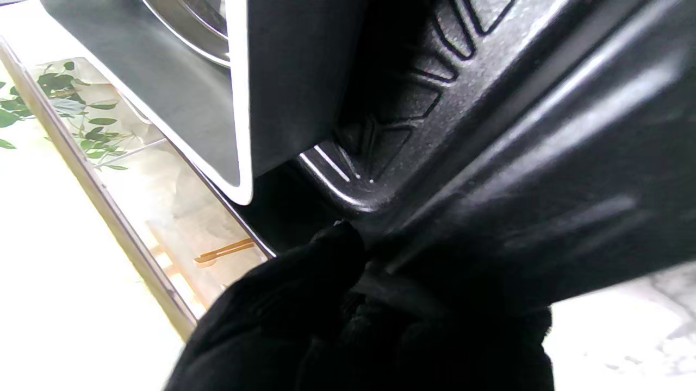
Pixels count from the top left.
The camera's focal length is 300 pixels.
Relative to the camera, the spot at pixel (126,309) sits at a depth of 60.5 centimeters.
Out of the spot at pixel (579,344) and the spot at pixel (66,124), closest to the camera is the spot at pixel (579,344).
The distance from the camera to the spot at pixel (81,262) is 60.7 centimeters.
In this image, the depth of the spot at pixel (123,259) is roughly 63.8 centimeters.
